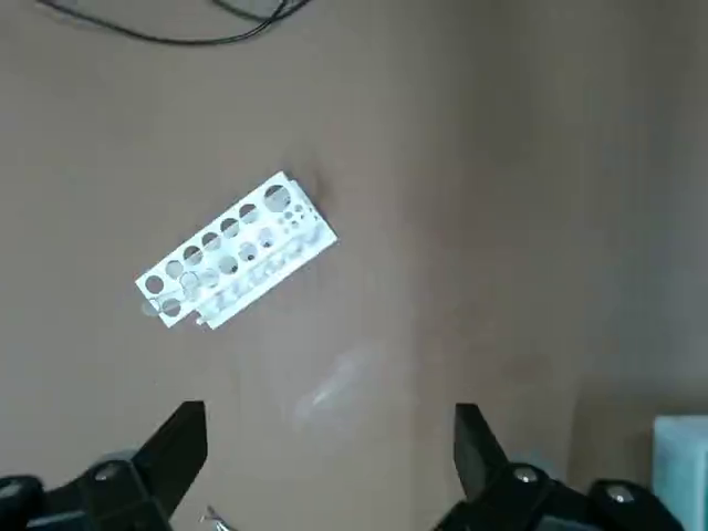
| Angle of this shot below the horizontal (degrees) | 84 |
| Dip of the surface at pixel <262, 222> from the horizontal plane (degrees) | 1 |
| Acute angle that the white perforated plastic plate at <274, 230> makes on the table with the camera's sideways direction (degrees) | 36 |
